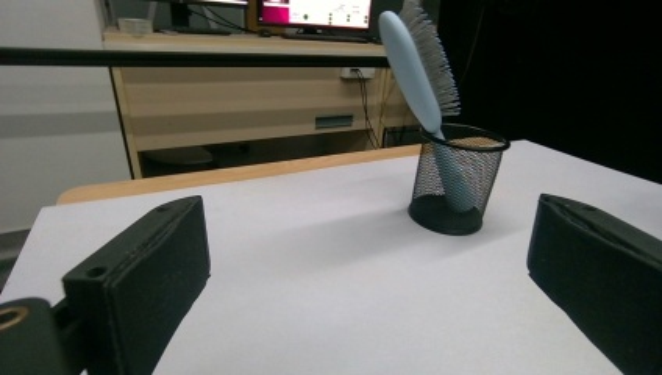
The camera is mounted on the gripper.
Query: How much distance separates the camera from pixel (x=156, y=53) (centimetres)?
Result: 95.4 centimetres
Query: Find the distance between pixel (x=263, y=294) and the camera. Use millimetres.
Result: 260 millimetres
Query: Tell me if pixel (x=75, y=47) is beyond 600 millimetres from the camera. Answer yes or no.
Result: yes
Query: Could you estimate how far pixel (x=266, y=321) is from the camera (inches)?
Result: 9.4 inches
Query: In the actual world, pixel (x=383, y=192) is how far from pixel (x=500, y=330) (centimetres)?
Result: 22.5 centimetres
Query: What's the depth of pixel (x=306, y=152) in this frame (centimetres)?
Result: 225.6 centimetres
